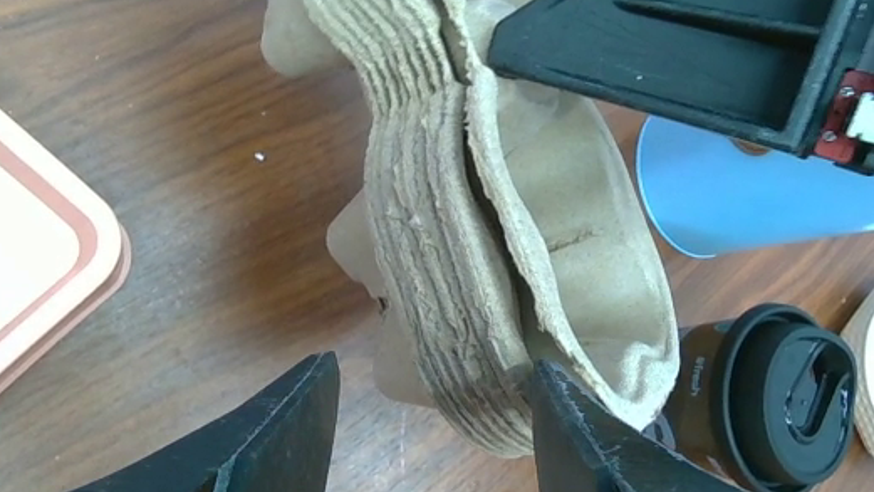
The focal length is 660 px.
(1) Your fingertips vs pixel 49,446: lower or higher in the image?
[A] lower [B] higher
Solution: [B]
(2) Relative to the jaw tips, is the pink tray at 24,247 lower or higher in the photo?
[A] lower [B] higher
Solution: [B]
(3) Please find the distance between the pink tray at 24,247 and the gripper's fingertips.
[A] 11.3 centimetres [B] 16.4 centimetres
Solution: [B]
